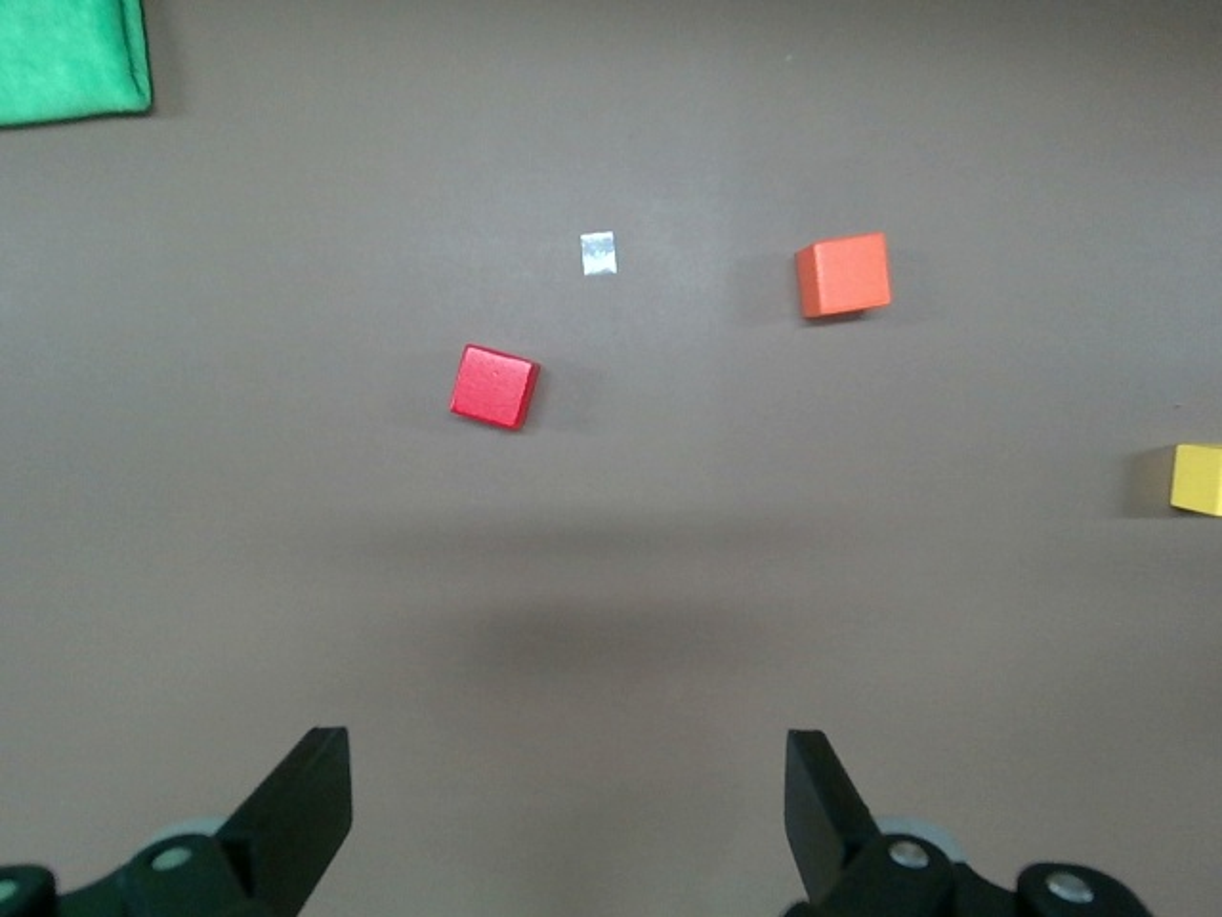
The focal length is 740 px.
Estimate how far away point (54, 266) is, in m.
0.544
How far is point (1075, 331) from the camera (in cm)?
56.4
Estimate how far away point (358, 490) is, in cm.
57.0
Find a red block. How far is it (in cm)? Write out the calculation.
Location: (493, 386)
Opposite edges: (457, 377), (529, 397)
Apparent size = sqrt((529 - 457)^2 + (397 - 377)^2) = 75 px
Actual size ≈ 5.2 cm
Depth = focal length * actual size / apparent size = 740 * 5.2 / 75 = 51.3 cm
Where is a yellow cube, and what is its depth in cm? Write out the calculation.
Location: (1190, 491)
Opposite edges: (1196, 446), (1196, 511)
Apparent size = 511 - 446 = 65 px
Actual size ≈ 5.0 cm
Depth = focal length * actual size / apparent size = 740 * 5.0 / 65 = 56.9 cm
